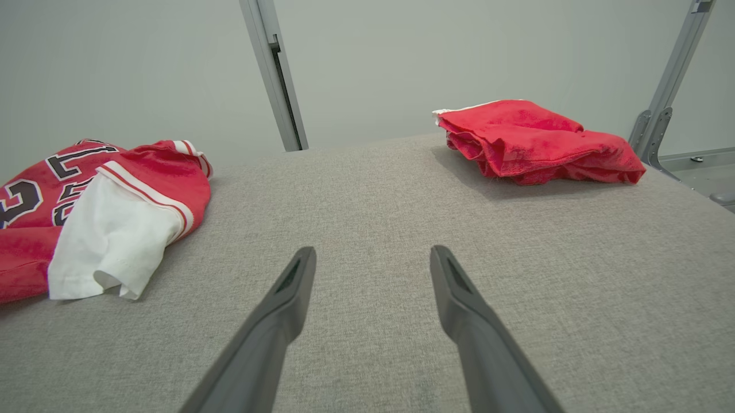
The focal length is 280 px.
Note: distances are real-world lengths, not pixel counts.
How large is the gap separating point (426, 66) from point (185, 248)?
656 mm

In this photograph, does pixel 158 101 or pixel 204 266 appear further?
pixel 158 101

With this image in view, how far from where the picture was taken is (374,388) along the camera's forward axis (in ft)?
0.482

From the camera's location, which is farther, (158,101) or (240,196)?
(158,101)

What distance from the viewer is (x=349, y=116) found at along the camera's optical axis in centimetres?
72.6

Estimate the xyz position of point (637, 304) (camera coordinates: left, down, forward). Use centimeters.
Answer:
(-16.8, 4.7, 17.0)

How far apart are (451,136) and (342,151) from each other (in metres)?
0.166

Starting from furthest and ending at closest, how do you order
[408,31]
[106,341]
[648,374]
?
[408,31]
[106,341]
[648,374]

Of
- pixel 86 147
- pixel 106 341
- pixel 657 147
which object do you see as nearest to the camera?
pixel 106 341

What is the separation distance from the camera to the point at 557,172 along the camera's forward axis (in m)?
0.267

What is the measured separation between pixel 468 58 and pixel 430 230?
622 millimetres

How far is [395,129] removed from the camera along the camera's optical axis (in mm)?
753

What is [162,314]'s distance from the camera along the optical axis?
19.3cm

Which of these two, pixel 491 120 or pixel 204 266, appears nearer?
pixel 204 266

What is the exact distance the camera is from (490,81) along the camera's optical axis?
2.284 feet

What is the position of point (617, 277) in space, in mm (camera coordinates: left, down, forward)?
(-168, 33, 186)

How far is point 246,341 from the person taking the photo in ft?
0.217

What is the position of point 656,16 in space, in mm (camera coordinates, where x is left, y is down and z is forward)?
(-695, -513, 629)

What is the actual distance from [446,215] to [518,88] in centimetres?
65.8

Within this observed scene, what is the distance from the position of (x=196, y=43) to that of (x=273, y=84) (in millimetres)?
178

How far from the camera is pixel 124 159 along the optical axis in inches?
10.94

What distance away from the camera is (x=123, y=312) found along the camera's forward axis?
0.648ft

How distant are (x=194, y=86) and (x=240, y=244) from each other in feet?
2.049
